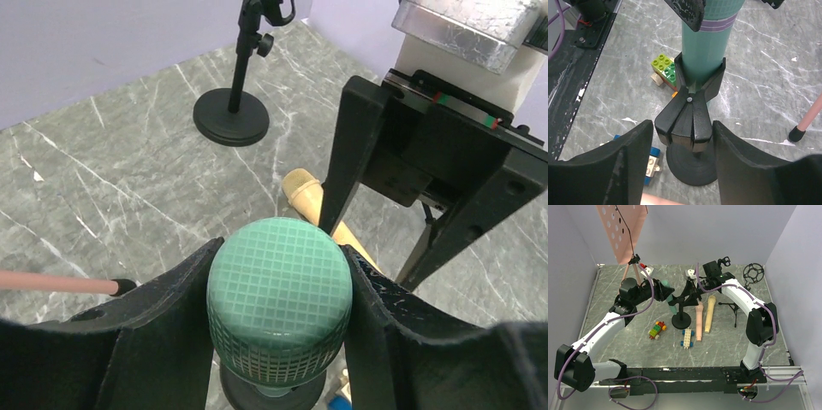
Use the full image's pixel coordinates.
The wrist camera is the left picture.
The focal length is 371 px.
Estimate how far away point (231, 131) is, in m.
0.539
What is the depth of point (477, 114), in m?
0.167
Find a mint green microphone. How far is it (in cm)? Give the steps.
Position in the image: (279, 312)
Edge pixels: (207, 307), (350, 307)
Size in pixels = 350 - 207 = 143 px
Real size ≈ 3.9 cm
Distance = focal length × real size / size in pixels = 371 × 3.9 / 143 = 10.1 cm
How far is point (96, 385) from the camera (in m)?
0.055
